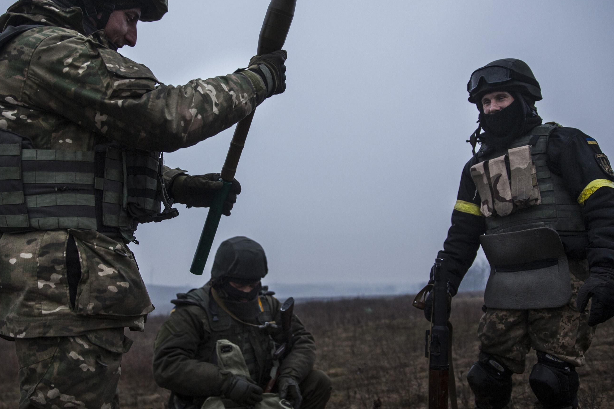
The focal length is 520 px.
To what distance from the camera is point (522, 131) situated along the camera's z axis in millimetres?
3661

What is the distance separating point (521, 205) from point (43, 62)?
114 inches

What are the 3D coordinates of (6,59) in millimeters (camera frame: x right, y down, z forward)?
(-1169, -564, 1980)

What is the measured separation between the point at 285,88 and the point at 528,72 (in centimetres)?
200

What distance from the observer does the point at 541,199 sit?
3428 mm

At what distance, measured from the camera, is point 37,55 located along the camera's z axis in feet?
6.34

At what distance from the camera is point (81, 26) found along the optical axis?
7.24ft

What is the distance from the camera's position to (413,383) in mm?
6344

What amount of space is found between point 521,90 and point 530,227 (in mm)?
958

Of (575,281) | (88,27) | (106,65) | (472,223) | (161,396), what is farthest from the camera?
(161,396)

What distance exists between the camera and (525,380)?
234 inches

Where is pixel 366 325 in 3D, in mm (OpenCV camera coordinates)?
(1495, 3063, 13412)

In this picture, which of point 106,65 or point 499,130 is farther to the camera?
point 499,130

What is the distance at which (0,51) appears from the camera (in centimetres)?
201

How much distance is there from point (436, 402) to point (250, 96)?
7.02ft

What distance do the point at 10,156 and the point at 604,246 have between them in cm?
300

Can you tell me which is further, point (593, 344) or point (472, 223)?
point (593, 344)

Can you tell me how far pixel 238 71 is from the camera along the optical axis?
2375mm

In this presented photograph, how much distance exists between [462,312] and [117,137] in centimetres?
1291

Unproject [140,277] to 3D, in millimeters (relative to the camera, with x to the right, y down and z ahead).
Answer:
(-696, 303, 2158)

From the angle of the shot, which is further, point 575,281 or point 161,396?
point 161,396

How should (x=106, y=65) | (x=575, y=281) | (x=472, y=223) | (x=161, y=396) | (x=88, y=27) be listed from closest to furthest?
(x=106, y=65) → (x=88, y=27) → (x=575, y=281) → (x=472, y=223) → (x=161, y=396)

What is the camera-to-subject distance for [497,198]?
11.7ft
